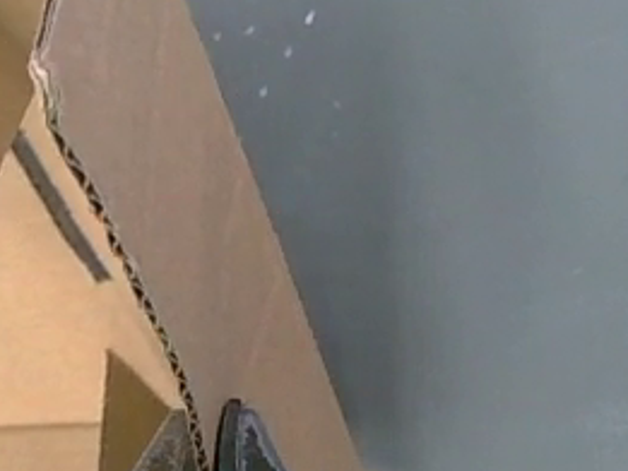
What depth would a depth sensor at the camera report for pixel <75, 433>? Approximately 0.266 metres.
For this image, determine the depth of pixel <46, 380>. Approximately 0.253 metres.
What is the depth value of pixel <179, 344>? Approximately 0.127 metres.
